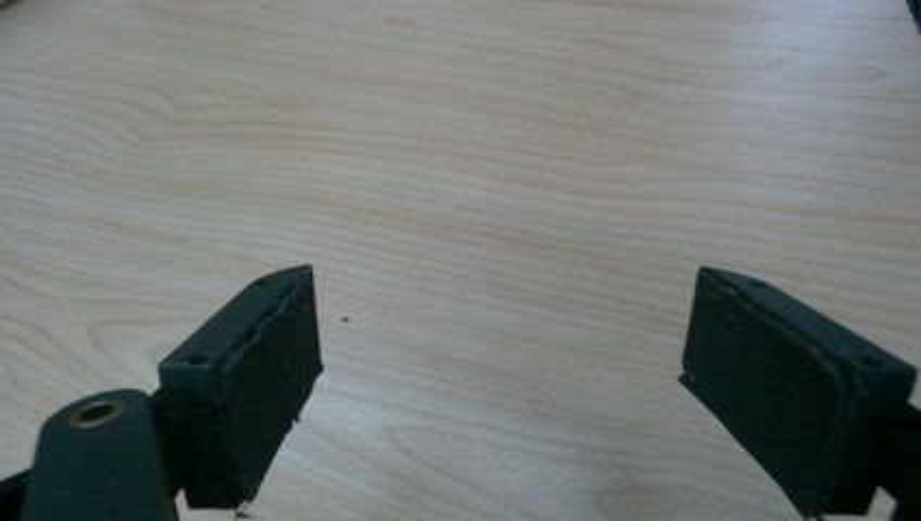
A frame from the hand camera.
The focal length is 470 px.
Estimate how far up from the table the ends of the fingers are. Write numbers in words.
Forty-two millimetres.
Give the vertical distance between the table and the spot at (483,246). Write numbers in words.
Zero millimetres.
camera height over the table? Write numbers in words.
One hundred thirty-seven millimetres.
